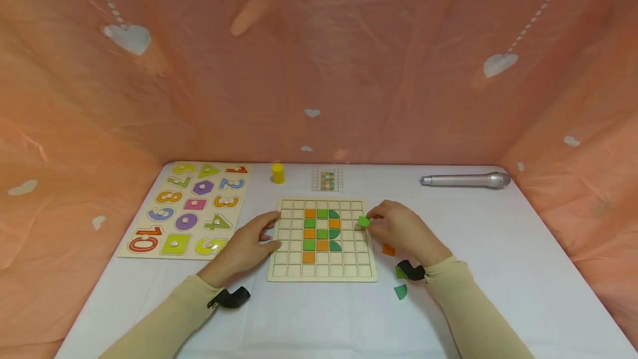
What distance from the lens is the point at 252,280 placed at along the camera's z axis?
46.5 centimetres

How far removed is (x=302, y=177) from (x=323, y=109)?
23.3 cm

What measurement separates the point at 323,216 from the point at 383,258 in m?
0.168

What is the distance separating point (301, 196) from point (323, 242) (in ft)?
0.475

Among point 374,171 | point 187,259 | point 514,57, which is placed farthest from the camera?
point 374,171

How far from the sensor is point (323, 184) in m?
0.635

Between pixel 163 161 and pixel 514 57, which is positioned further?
pixel 163 161

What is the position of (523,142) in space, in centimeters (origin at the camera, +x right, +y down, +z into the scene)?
(51.0, -10.1, 59.8)

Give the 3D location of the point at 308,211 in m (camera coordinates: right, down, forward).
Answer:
(-0.033, 0.089, 0.575)

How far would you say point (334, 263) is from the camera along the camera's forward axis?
0.498 meters

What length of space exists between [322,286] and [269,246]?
5.42 inches

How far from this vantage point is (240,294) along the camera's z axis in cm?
42.2

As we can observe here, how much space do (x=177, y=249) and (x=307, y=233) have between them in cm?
27.1

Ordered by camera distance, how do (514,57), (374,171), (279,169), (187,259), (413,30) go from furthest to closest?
(374,171) > (279,169) > (187,259) > (514,57) > (413,30)

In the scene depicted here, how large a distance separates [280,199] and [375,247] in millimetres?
261

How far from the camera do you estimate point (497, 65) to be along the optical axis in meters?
0.417

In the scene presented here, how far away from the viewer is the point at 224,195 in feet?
1.927

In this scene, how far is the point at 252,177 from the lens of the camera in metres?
0.634

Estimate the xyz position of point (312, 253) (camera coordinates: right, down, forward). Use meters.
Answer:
(-0.022, 0.180, 0.508)

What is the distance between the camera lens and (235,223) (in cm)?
54.1

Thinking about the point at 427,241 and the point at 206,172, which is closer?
the point at 427,241

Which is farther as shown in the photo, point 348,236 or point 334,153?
point 334,153

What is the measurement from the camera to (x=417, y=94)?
46.6 centimetres
